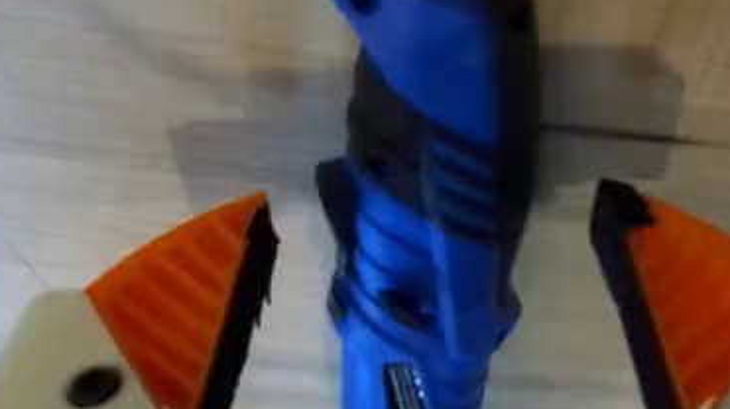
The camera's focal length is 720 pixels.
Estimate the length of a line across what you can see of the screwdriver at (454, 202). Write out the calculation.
True size ≈ 6.1 cm
Edge pixels: (320, 196), (529, 206)
Size in the image = √((529 - 320)² + (206 - 196)²) = 209 px
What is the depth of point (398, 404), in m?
0.218
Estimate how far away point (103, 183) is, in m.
0.222
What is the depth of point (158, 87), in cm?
20.5
